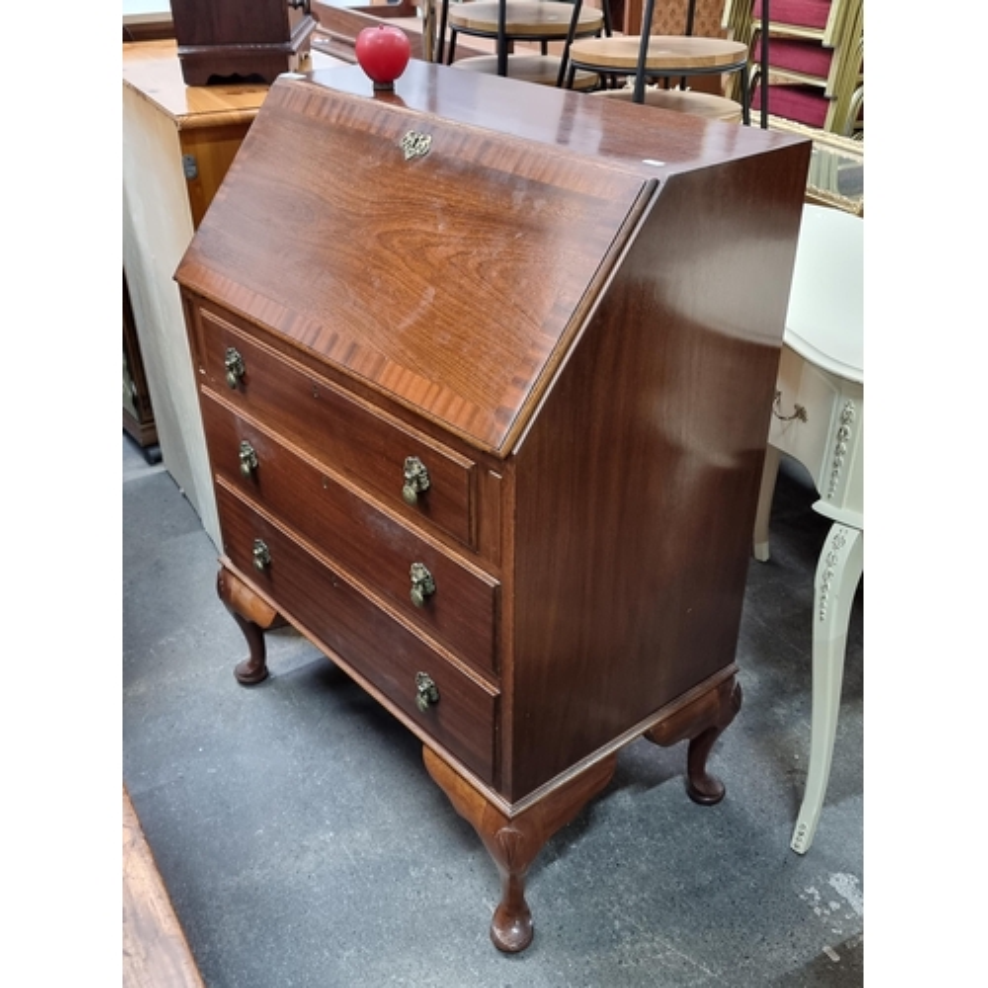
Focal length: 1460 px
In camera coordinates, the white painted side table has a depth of 1.77 meters.
